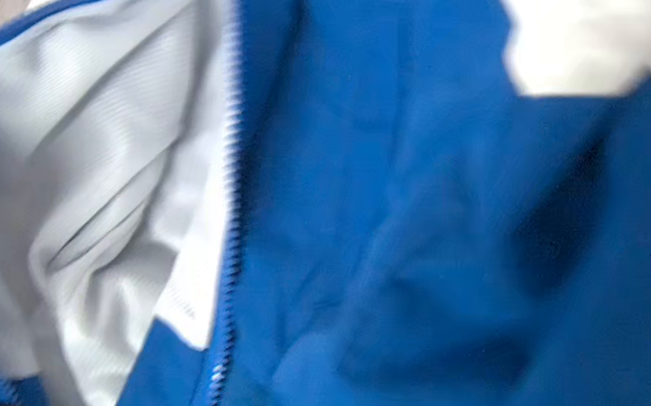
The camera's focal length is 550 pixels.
Of the two, pixel (238, 378) and pixel (194, 193), the farther is pixel (194, 193).
From the lens, pixel (631, 91) is about 0.132 metres away.
The picture puts pixel (278, 23) at a depth of 0.226 metres.
Out of pixel (316, 91) and pixel (517, 282), closest to the camera is pixel (517, 282).
The distance between the lens and pixel (236, 256) is 0.230 metres.
Taking depth into account, pixel (631, 91) and pixel (517, 282) are 0.055 metres apart.
